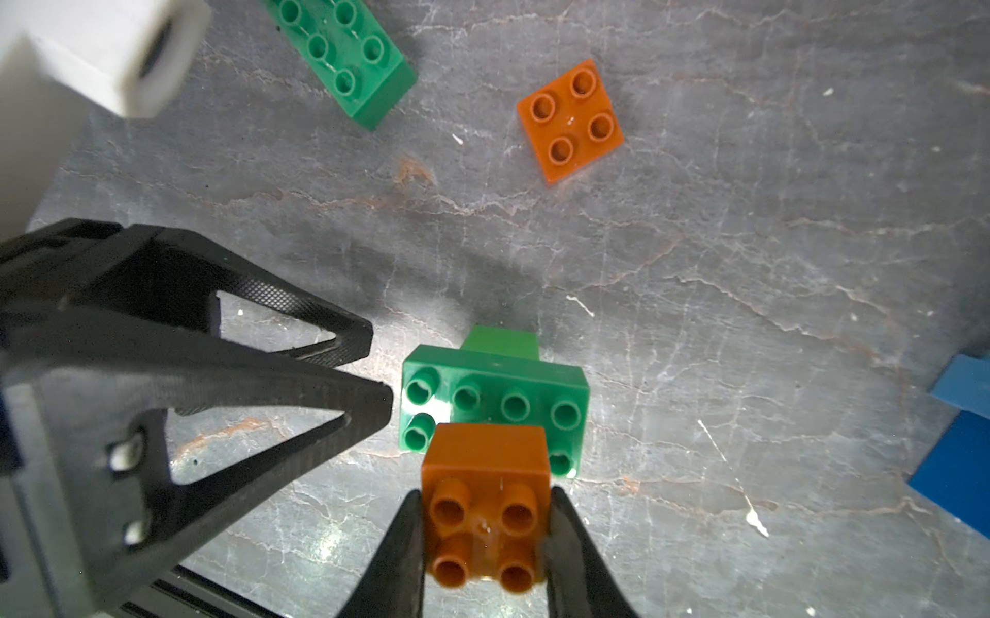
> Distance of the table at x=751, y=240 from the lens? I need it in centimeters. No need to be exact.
15 centimeters
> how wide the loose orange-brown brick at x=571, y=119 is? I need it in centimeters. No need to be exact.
3 centimeters
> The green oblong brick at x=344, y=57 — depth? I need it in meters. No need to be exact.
0.14 meters
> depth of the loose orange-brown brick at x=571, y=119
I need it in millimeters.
133 millimeters
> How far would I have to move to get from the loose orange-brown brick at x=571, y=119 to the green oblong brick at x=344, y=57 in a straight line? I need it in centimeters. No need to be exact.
9 centimeters
